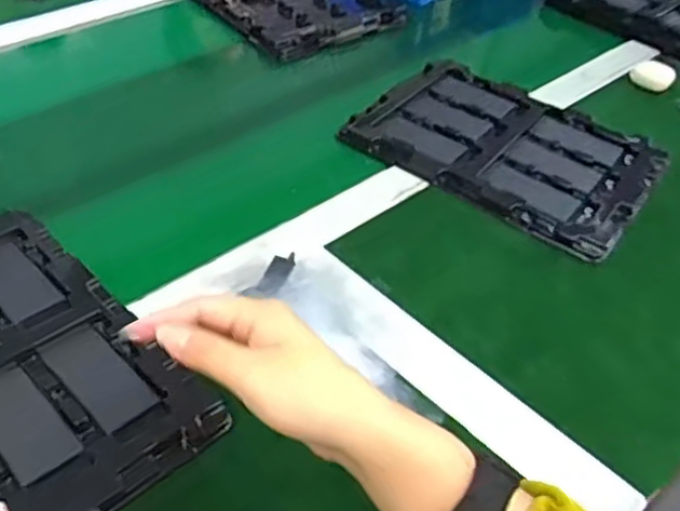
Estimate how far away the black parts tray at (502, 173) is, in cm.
72.6
